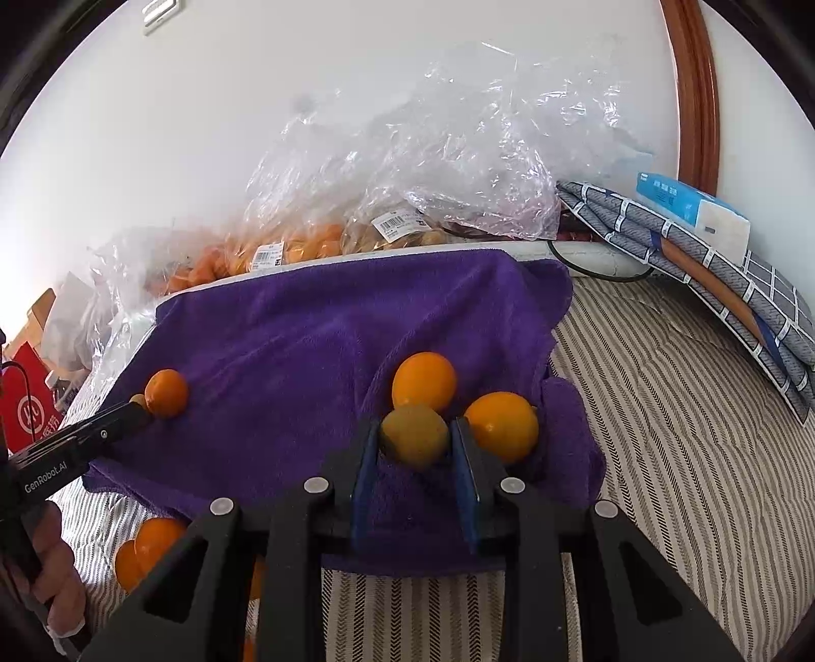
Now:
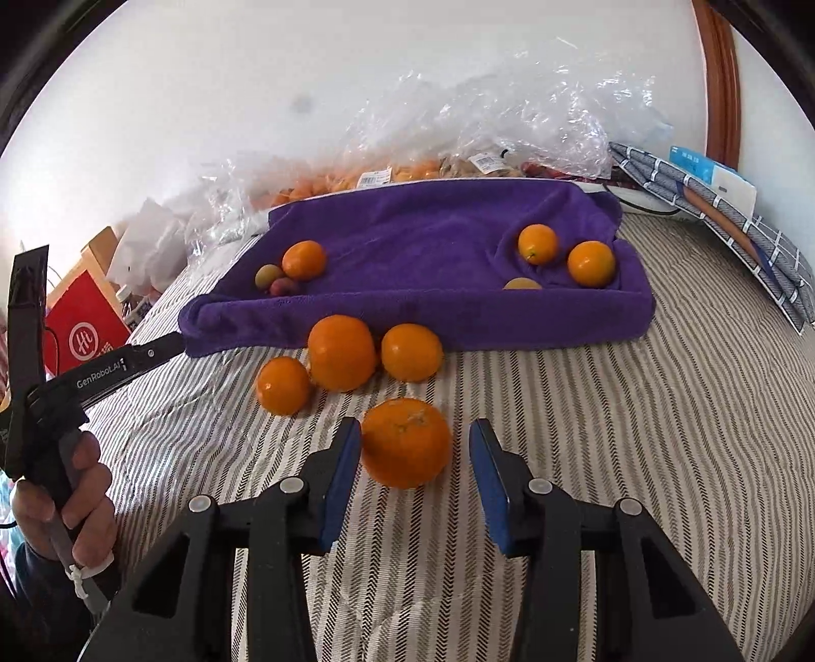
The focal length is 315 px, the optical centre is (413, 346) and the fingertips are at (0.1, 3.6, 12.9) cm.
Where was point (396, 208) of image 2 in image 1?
[275, 305]
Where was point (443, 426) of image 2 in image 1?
out of view
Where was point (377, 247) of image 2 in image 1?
[243, 370]
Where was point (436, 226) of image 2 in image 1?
[312, 337]
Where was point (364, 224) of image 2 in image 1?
[241, 328]
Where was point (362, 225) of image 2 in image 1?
[239, 330]
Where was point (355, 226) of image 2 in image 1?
[232, 330]
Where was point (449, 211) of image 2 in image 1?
[336, 308]
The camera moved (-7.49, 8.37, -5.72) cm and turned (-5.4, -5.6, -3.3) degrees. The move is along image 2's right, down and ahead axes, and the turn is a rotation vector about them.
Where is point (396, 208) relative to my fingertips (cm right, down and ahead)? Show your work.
In image 1: (275, 305)
Lens distortion: too large to triangulate
Estimated depth ≈ 31.9 cm
Right of the camera ≈ -1.9 cm
Down from the camera ≈ -15.0 cm
From the fingertips = (right, down, depth) − fingertips = (-1.9, -15.0, 31.9) − (0.1, 3.6, 12.9) = (-2.0, -18.6, 19.0) cm
Would closing now pinch that exact spot? no
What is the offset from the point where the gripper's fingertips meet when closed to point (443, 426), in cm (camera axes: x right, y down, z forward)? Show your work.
In image 1: out of view, so can't triangulate
Estimated depth ≈ 12.6 cm
Right of the camera = (x − centre x) × depth / focal length = (443 − 413) × 12.6 / 315 = 1.2 cm
Down from the camera = (y − centre y) × depth / focal length = (426 − 346) × 12.6 / 315 = 3.2 cm
From the fingertips = (right, down, depth) − fingertips = (1.2, 3.2, 12.6) − (0.1, 3.6, 12.9) = (1.1, -0.4, -0.3) cm
Would closing now pinch that exact spot? yes
